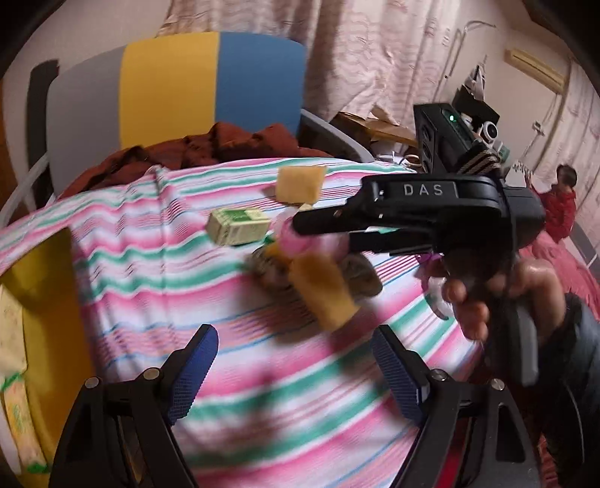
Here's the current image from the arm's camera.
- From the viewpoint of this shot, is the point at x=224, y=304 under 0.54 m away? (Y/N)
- Y
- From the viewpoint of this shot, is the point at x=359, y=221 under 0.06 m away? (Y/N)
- N
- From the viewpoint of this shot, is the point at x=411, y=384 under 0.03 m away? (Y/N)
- N
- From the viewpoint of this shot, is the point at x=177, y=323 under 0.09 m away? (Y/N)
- N
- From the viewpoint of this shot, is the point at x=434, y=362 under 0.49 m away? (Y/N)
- Y
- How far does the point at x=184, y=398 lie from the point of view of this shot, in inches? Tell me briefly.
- The point at x=184, y=398 sits 2.9 in from the camera.
